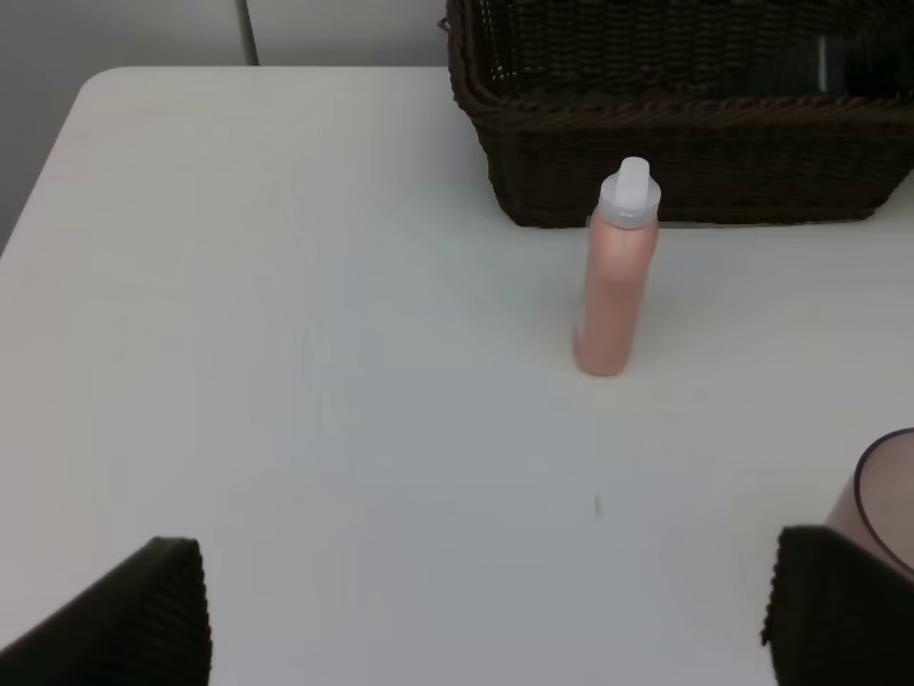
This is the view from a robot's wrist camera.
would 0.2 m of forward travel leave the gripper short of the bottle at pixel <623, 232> yes
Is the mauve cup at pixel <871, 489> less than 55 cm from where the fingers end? yes
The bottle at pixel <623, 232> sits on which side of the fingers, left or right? Right, judging by the image.
